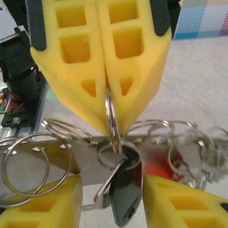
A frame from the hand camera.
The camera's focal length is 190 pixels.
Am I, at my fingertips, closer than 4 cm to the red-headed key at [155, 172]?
Yes
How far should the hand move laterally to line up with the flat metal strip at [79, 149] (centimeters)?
It comes to 1.5 cm to the left.
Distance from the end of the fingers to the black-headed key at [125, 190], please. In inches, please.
I estimate 0.3 in.
